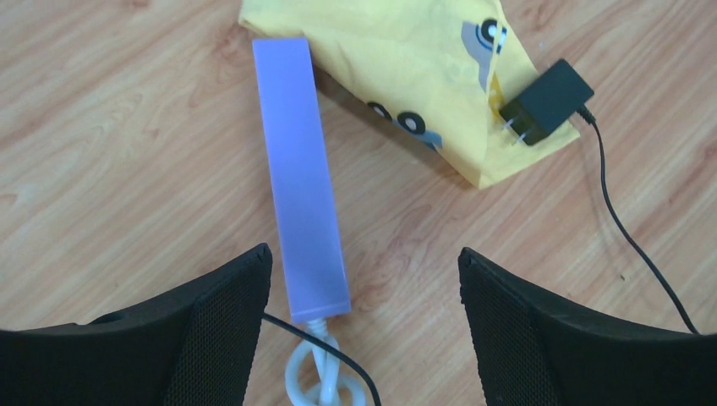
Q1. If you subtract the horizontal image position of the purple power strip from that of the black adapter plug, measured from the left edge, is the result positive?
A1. yes

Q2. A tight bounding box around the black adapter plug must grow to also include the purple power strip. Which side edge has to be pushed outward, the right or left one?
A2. left

